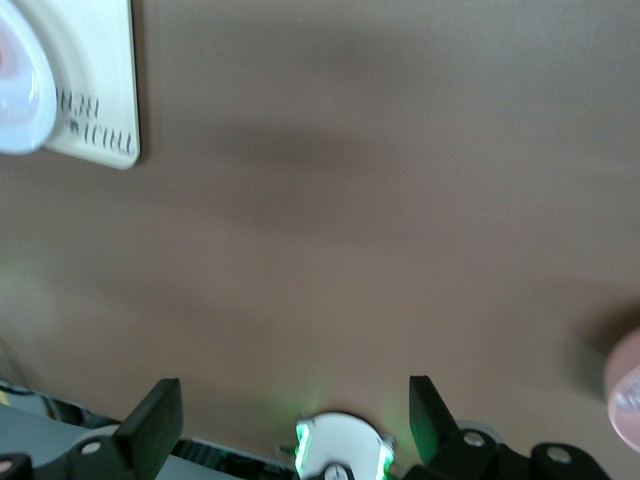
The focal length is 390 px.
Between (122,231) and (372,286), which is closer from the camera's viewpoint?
(372,286)

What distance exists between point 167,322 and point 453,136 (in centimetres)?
57.2

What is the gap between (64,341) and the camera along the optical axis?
2.664 ft

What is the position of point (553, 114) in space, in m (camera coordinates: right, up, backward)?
(0.241, 0.132, -0.400)

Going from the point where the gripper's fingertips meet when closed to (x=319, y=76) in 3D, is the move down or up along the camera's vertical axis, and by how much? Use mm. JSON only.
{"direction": "up", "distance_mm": 246}

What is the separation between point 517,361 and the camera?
1.853 feet

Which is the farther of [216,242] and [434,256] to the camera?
[216,242]

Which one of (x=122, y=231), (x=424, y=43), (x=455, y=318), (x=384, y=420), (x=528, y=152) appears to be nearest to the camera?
(x=424, y=43)

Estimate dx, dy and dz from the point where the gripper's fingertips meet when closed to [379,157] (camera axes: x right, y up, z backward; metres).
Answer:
(0.079, 0.161, -0.301)

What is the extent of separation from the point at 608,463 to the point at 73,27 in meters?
0.999

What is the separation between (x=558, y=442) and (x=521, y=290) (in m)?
0.312

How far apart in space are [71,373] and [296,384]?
54.8cm

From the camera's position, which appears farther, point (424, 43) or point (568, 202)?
point (568, 202)

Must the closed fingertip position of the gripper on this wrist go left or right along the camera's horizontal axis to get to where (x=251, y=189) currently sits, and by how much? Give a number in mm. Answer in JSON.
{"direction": "left", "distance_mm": 86}

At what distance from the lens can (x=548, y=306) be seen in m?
0.509

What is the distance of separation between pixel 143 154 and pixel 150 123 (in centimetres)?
4.9

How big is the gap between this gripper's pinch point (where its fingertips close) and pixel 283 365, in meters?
0.550

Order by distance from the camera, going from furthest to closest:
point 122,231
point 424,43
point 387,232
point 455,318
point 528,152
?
point 122,231
point 455,318
point 387,232
point 528,152
point 424,43

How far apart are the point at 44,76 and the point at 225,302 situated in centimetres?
40.6

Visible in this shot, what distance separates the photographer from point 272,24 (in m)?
0.421

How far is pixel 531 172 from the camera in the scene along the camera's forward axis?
433 millimetres

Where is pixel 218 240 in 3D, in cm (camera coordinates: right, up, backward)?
(-15.7, 0.2, -58.4)

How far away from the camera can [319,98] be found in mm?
448

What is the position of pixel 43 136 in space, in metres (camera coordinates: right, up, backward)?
(-0.393, 0.148, -0.540)

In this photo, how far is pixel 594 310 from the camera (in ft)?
1.627

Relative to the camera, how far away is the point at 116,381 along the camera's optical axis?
84.0 cm

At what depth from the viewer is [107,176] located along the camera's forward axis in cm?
57.4
